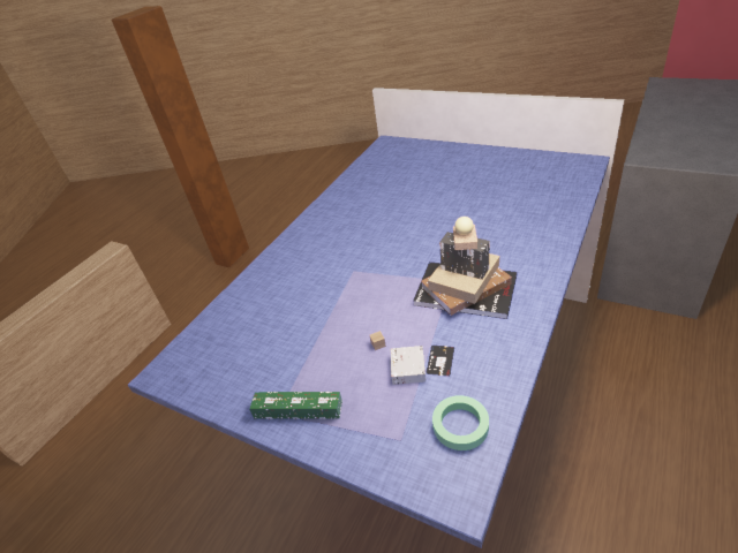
- How far is the box at (465, 258) from me, looking through this camera? Roughly is fine.
- The box at (465, 258) sits about 1.2 meters away.
- Please determine how far apart the spot at (17, 392) and the box at (465, 258) are. Roughly is fine.
- Somewhere around 1.7 meters.
- Which is the closer of the two, the spot at (374, 316) or the spot at (620, 365)?
- That would be the spot at (374, 316).
- Which lies at the greater depth: the spot at (454, 232) or the spot at (17, 392)?
- Looks like the spot at (17, 392).
